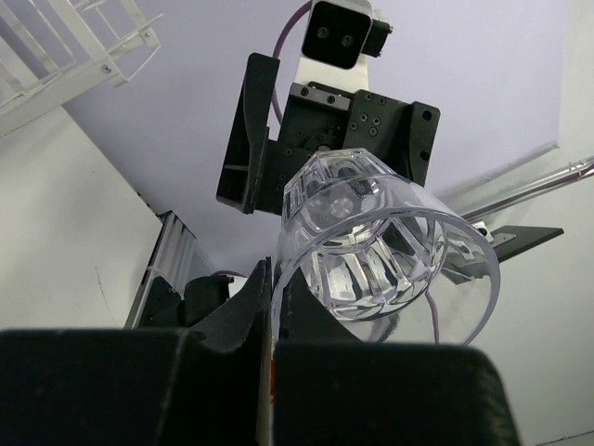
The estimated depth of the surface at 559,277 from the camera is 46.3 inches.
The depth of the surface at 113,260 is 22.7 inches.
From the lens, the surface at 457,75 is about 27.3 inches away.
